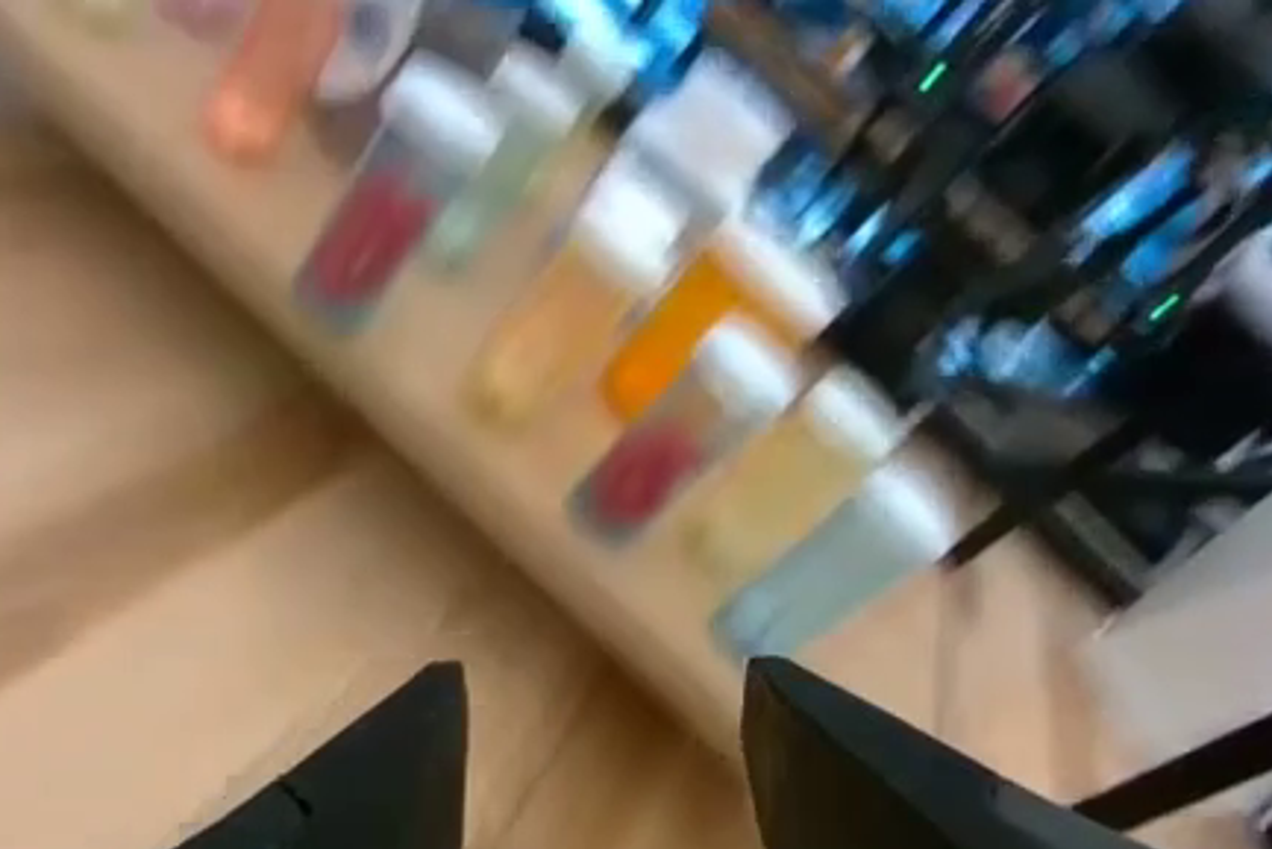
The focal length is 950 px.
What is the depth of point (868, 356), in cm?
68.6
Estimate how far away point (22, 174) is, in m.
0.27
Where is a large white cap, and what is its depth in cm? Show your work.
Pixel: (439, 113)
Edge pixels: (393, 85), (498, 138)
Apparent size = √((498 - 393)² + (138 - 85)²) = 118 px
Actual size ≈ 2.7 cm
Distance from the camera = focal length · actual size / apparent size = 950 · 2.7 / 118 = 21.7 cm
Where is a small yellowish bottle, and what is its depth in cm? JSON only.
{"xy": [603, 277], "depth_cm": 23.5}
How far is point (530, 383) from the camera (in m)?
0.26
